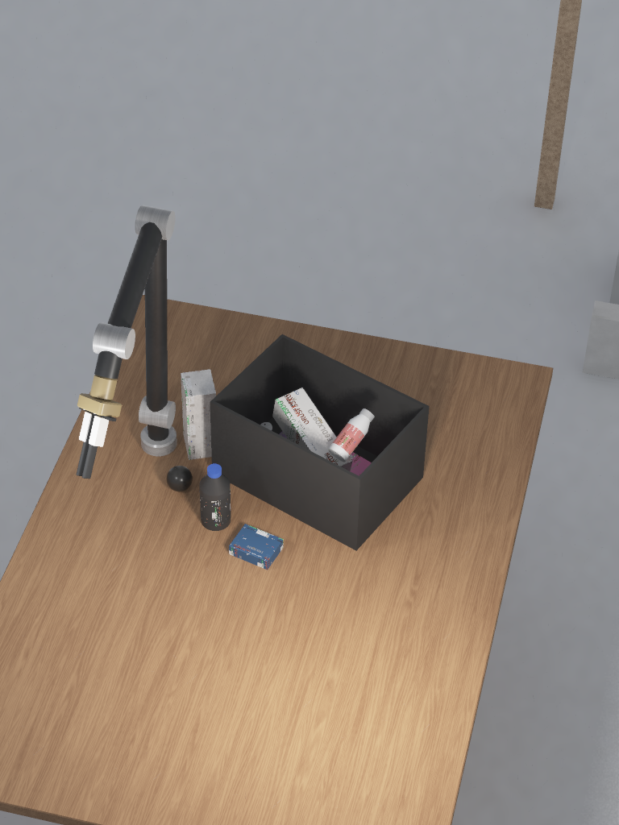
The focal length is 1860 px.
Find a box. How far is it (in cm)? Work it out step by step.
Position in the image: (255, 546)
Edges: (235, 538), (277, 555)
Apparent span = √((277 − 235)² + (555 − 538)²) = 45 px
True span ≈ 9.8 cm
Depth = focal length × true span / apparent span = 1860 × 9.8 / 45 = 405.1 cm
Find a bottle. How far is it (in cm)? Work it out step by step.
Position in the image: (215, 499)
Edges: (200, 497), (230, 497)
Apparent span = 230 − 200 = 30 px
True span ≈ 6.2 cm
Depth = focal length × true span / apparent span = 1860 × 6.2 / 30 = 384.4 cm
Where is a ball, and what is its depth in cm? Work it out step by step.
Position in the image: (179, 478)
Edges: (170, 469), (188, 487)
Apparent span = √((188 − 170)² + (487 − 469)²) = 25 px
True span ≈ 5.5 cm
Depth = focal length × true span / apparent span = 1860 × 5.5 / 25 = 409.2 cm
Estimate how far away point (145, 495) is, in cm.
400.9
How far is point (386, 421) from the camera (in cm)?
400.7
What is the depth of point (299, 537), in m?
3.930
